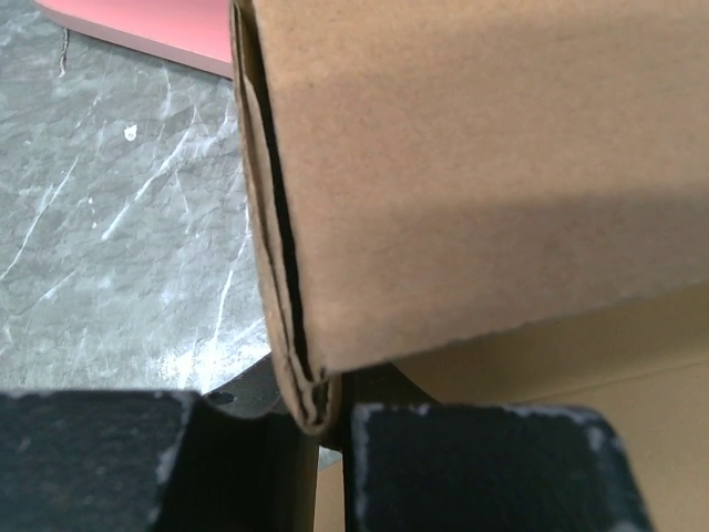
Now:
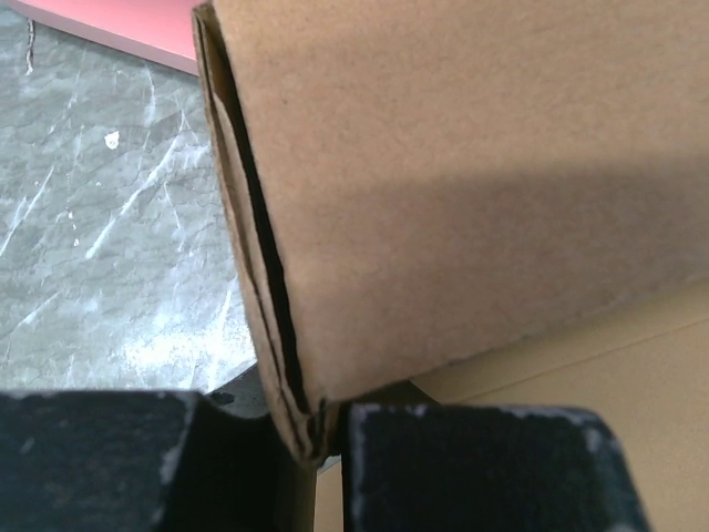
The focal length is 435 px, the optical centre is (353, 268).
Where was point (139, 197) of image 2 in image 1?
[152, 184]
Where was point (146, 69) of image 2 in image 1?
[164, 68]
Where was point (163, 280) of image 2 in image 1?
[170, 260]
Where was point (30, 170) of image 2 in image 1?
[57, 160]
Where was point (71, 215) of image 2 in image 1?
[91, 200]
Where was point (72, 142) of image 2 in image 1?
[95, 135]
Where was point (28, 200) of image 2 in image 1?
[54, 187]
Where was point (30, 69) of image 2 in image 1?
[62, 72]
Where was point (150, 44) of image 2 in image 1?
[164, 43]
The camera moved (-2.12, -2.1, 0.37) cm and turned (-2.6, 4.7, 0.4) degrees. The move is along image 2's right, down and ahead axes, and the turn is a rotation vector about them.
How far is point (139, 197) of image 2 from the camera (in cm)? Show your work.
Match in image 1: (152, 184)
Lens distortion: small
With the camera's turn undone = (152, 184) rotated by (2.6, -4.7, -0.4) degrees = (104, 161)
Disparity in y = 161 - 197 = -36 px
Pixels from centre = 161 - 268 = -107 px
Depth = (focal length × move down - pixels from centre × move ahead) / disparity = (435 × (-2.1) - (-107) × 0.37) / (-36) = (-913.5 - (-39.59)) / (-36) = -873.91 / (-36) = 24.3 cm
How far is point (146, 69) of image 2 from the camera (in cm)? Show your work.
Match in image 1: (164, 68)
Lens distortion: small
With the camera's turn undone = (164, 68) rotated by (2.6, -4.7, -0.4) degrees = (113, 36)
Disparity in x = 113 - 146 = -33 px
Pixels from centre = 113 - 353 = -240 px
Depth = (focal length × move right - pixels from centre × move ahead) / disparity = (435 × (-2.12) - (-240) × 0.37) / (-33) = (-922.2 - (-88.8)) / (-33) = -833.4 / (-33) = 25.3 cm
